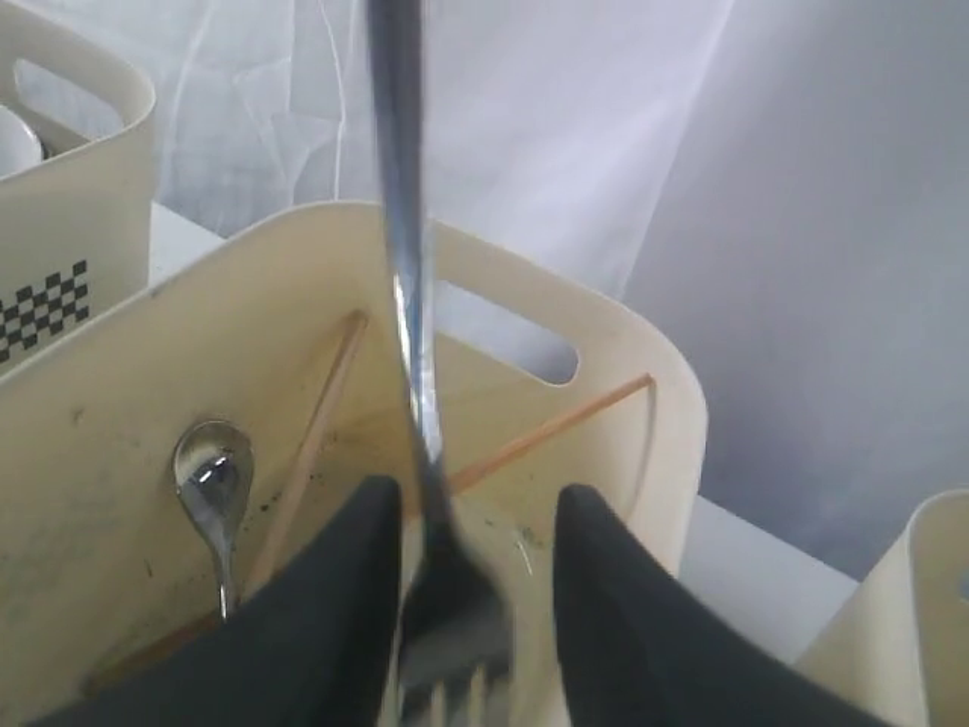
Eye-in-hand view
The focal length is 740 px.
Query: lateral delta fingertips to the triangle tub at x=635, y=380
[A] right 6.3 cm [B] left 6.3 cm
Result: [A] right 6.3 cm
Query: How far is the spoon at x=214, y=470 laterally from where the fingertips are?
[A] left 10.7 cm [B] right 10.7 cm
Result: [A] left 10.7 cm
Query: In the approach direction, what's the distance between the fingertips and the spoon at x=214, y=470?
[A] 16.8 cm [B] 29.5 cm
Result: [A] 16.8 cm
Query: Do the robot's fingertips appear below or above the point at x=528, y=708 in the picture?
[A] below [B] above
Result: [B] above
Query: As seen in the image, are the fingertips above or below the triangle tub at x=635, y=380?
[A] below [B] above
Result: [A] below
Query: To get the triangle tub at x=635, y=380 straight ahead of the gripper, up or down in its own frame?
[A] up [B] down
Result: [B] down
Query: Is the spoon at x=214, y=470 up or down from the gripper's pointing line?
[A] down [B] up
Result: [A] down
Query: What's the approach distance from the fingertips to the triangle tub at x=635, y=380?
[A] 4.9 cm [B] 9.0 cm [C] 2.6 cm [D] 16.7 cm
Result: [D] 16.7 cm
